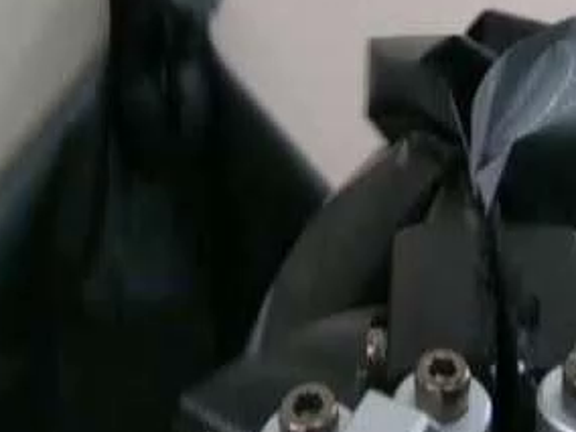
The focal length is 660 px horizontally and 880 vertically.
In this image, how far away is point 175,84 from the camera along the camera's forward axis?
36.9 centimetres

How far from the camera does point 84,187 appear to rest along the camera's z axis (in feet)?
1.108

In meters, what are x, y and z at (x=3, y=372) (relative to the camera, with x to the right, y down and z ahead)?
(-0.119, 0.050, 0.308)

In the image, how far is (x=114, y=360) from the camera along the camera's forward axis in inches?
13.81

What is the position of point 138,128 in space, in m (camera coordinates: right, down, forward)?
(-0.074, -0.034, 0.357)

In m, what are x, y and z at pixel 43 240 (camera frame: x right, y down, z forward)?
(-0.108, 0.008, 0.326)

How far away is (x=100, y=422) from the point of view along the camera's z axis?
0.345 meters

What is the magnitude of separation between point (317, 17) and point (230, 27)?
0.072 meters

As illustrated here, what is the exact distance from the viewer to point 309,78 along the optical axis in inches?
18.54

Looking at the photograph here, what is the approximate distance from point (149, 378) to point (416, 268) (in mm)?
277

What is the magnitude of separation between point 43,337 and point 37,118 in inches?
3.62

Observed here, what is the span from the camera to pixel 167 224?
370 mm

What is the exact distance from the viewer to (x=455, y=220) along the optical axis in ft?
0.390

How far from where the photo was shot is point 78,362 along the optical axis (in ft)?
1.103

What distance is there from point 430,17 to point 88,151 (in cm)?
31.4

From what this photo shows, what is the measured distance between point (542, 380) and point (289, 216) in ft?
1.014

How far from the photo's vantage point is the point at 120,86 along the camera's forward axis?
35.4 cm
